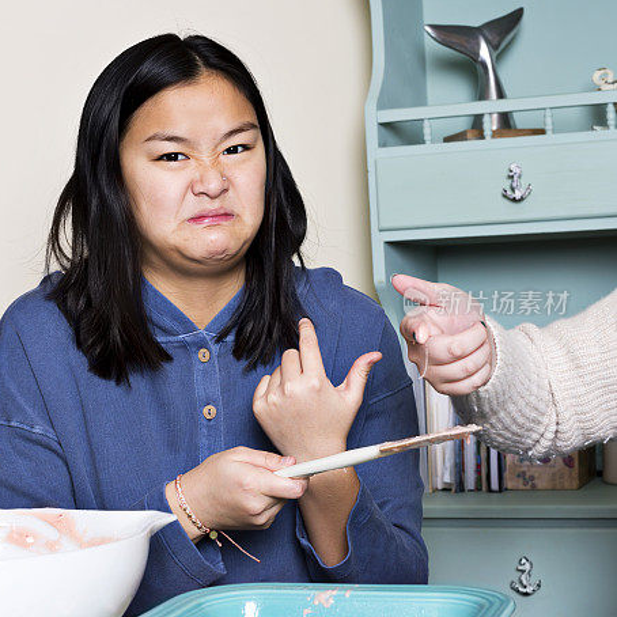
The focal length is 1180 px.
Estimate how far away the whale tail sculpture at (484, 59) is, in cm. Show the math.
Edge pixels: (502, 15), (502, 131)
True size: about 23.4 cm
Size in the image = 131 - 15 = 116 px
Depth = focal length * true size / size in the image = 1180 * 23.4 / 116 = 238.0 cm
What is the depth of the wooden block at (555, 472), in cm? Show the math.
Edge pixels: (504, 475), (595, 468)
True size: about 18.2 cm
Size in the image = sqrt((595 - 504)^2 + (475 - 468)^2) = 91 px
Depth = focal length * true size / size in the image = 1180 * 18.2 / 91 = 236.0 cm
